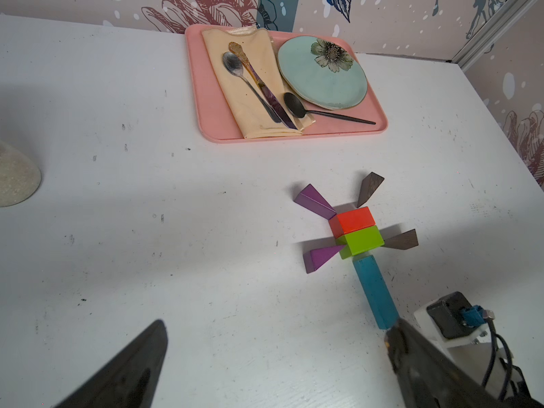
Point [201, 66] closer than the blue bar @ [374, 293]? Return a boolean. false
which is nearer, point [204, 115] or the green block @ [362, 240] the green block @ [362, 240]
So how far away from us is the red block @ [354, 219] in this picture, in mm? 343 mm
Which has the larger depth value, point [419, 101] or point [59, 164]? point [419, 101]
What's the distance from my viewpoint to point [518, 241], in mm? 444 mm
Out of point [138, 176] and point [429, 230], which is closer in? point [138, 176]
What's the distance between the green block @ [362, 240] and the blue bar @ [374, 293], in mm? 70 mm
